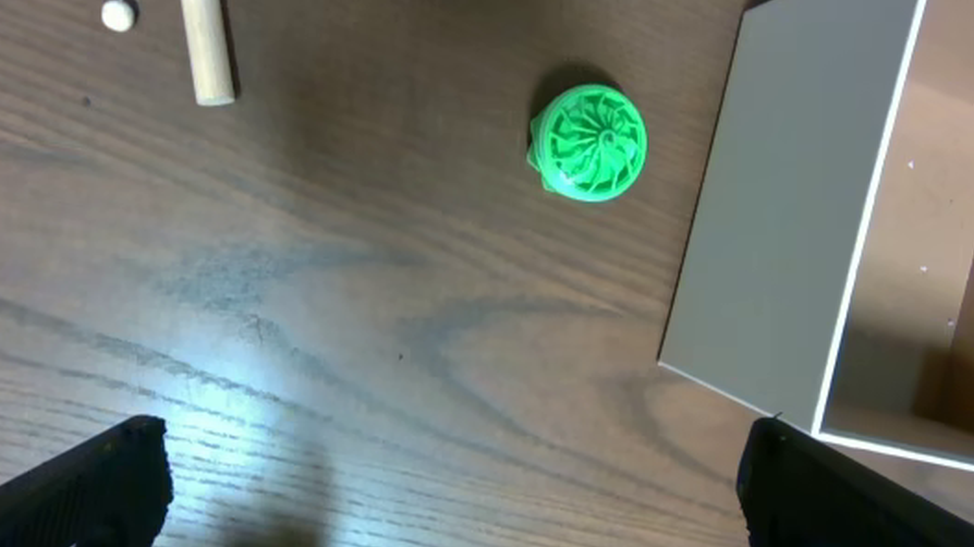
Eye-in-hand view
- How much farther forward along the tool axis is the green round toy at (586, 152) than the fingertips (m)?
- Along where the gripper points, the separation between its tips and the green round toy at (586, 152) is 0.182 m.
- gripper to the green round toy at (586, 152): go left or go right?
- Measured against the claw, the green round toy at (586, 152) lies right.
